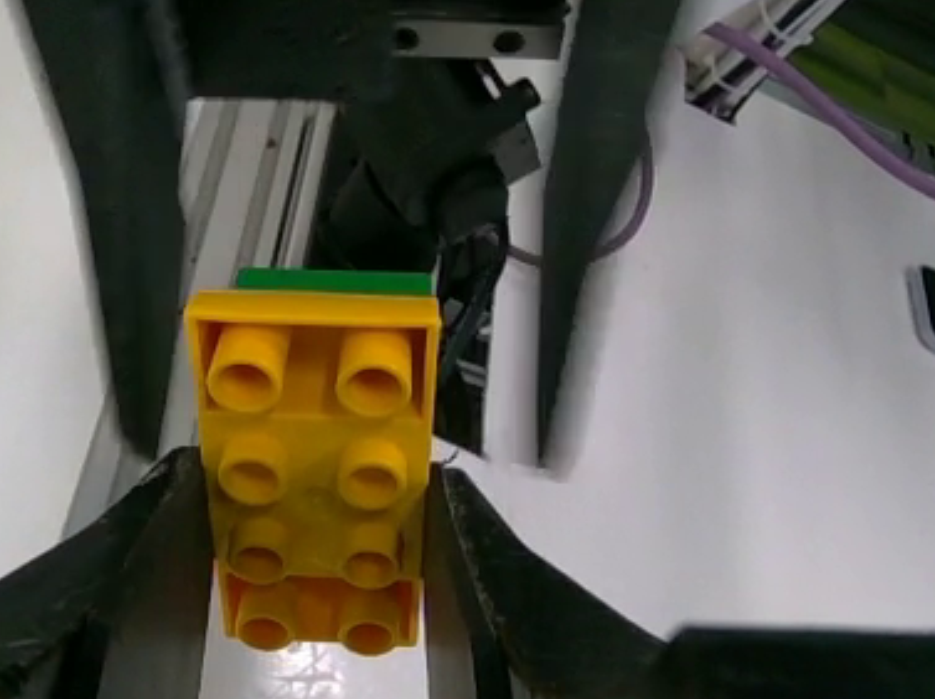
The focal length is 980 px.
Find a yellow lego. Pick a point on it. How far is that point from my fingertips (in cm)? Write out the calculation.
Where the fingertips would meet: at (317, 482), depth ~ 14.9 cm
Yellow lego: at (316, 382), depth ~ 12.8 cm
Forward = object depth - fingertip depth = 12.8 - 14.9 = -2.1 cm
Right of the fingertips ~ 0.1 cm
Down from the fingertips ~ -1.5 cm
Straight-line distance = sqrt(forward**2 + right**2 + down**2) = sqrt((-2.1)**2 + 0.1**2 + (-1.5)**2) = 2.6 cm
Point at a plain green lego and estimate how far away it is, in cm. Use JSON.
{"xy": [333, 288], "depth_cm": 13.2}
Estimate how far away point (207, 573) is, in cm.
13.5
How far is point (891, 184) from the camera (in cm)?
79.8
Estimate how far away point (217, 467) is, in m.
0.134
